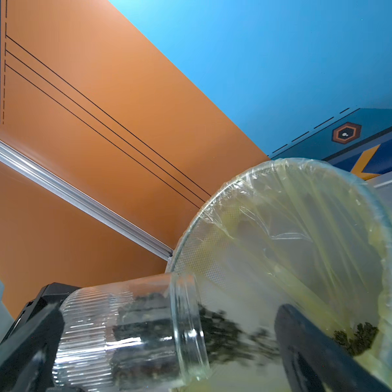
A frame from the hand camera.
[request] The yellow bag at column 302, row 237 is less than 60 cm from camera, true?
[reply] Yes.
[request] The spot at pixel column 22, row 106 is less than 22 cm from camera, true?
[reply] No.
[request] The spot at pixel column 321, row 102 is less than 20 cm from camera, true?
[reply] No.
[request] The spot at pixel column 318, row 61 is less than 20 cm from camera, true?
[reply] No.
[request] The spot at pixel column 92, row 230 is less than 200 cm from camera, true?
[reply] Yes.
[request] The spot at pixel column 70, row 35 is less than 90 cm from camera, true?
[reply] Yes.
